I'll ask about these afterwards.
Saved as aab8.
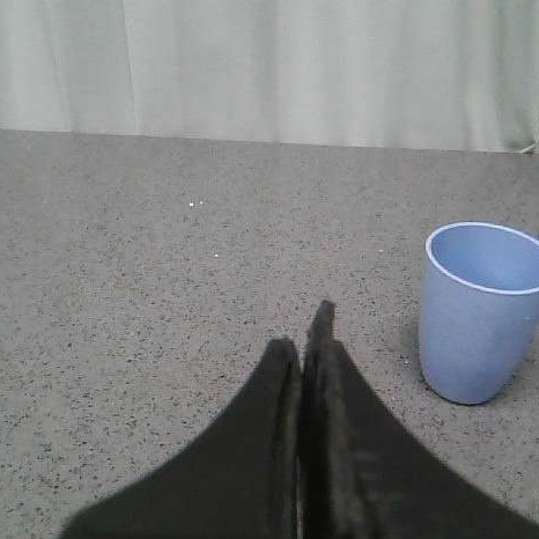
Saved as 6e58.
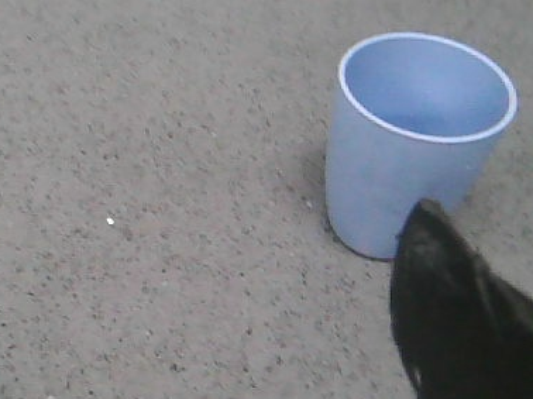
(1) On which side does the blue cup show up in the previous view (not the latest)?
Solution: Right.
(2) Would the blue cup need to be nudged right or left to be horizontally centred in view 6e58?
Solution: Left.
